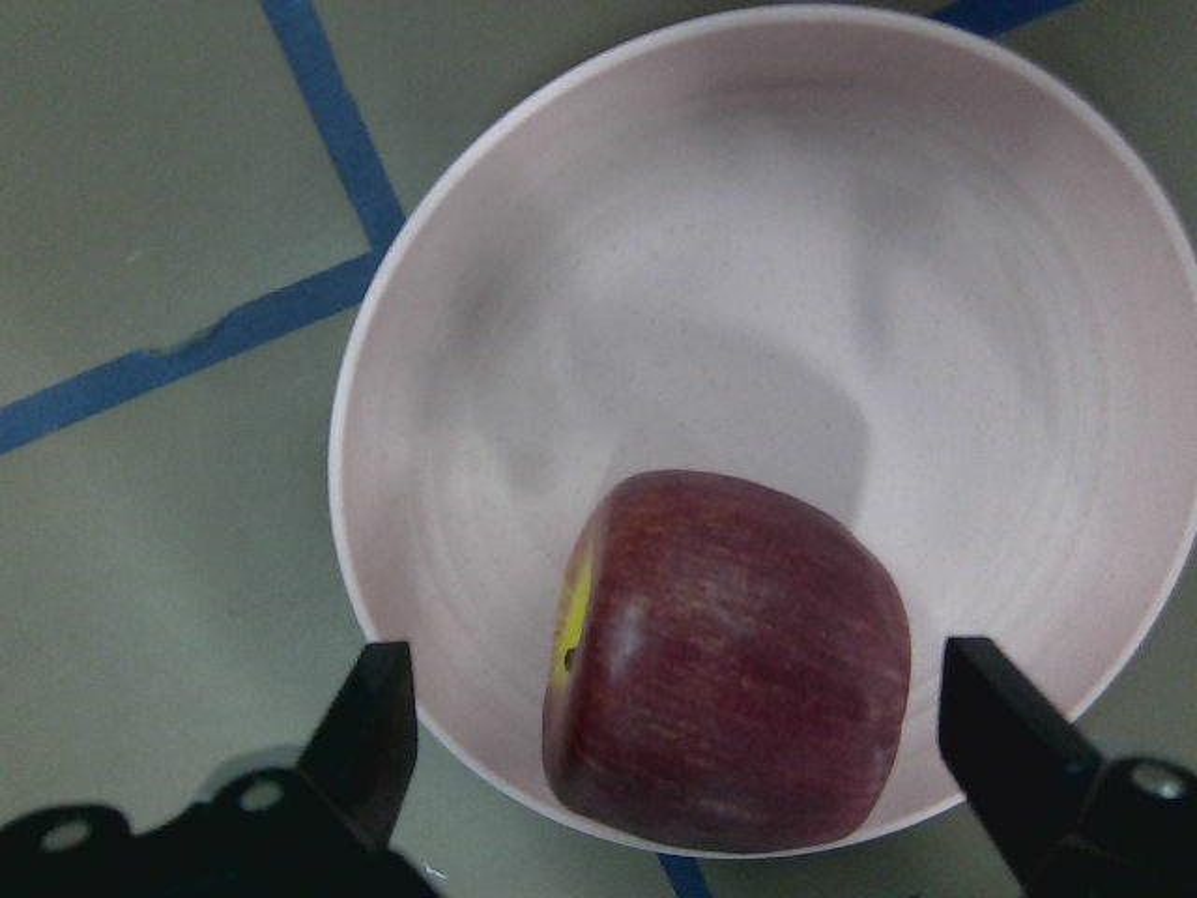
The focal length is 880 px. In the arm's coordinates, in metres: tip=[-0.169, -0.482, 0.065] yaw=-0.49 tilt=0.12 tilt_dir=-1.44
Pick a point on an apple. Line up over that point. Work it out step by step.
Apple: at (730, 678)
Where the gripper would land: (676, 658)
Offset right in the picture ≈ 0.008 m
Offset up in the picture ≈ 0.001 m
Picture right, in the arm's axes = (cos(yaw), sin(yaw)) = (cos(-0.49), sin(-0.49)) = (0.882, -0.471)
Picture up, in the arm's axes = (-sin(yaw), cos(yaw)) = (0.471, 0.882)
Move = offset right * picture right + offset up * picture up = 0.008 * (0.882, -0.471) + 0.001 * (0.471, 0.882) = (0.008, -0.003) m
Target = tip + move = (-0.169, -0.482) + (0.008, -0.003) = (-0.161, -0.485) m
Distance to move = sqrt(0.008^2 + (-0.003)^2) = 0.009 m
Lined up before the move (within 0.02 m)? 0.009 < 0.02, so yes
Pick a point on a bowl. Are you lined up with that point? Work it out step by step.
Bowl: at (825, 253)
Where the gripper would land: (676, 658)
Offset right in the picture ≈ 0.042 m
Offset up in the picture ≈ 0.066 m
Picture right, in the arm's axes = (cos(yaw), sin(yaw)) = (cos(-0.49), sin(-0.49)) = (0.882, -0.471)
Picture up, in the arm's axes = (-sin(yaw), cos(yaw)) = (0.471, 0.882)
Move = offset right * picture right + offset up * picture up = 0.042 * (0.882, -0.471) + 0.066 * (0.471, 0.882) = (0.068, 0.038) m
Target = tip + move = (-0.169, -0.482) + (0.068, 0.038) = (-0.101, -0.444) m
Distance to move = sqrt(0.068^2 + 0.038^2) = 0.078 m
Lined up (within 0.02 m)? 0.078 >= 0.02, so no
